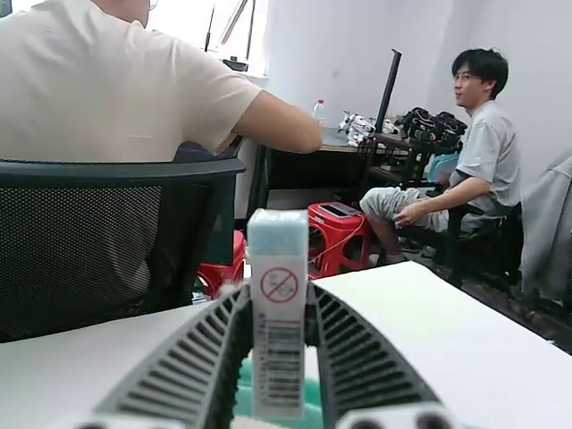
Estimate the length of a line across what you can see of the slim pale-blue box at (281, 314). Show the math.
Actual size ≈ 1.5 cm
Endpoints: (253, 314), (304, 314)
Size in pixels = 304 - 253 = 51 px
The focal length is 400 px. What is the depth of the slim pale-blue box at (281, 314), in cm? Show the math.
Depth = focal length × actual size / size in pixels = 400 × 1.5 / 51 = 11.8 cm
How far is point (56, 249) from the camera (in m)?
0.482
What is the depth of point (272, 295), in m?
0.119
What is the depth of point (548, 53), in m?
2.395
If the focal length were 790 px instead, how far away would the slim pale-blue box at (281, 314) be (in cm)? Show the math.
Depth = focal length × actual size / size in pixels = 790 × 1.5 / 51 = 23.2 cm
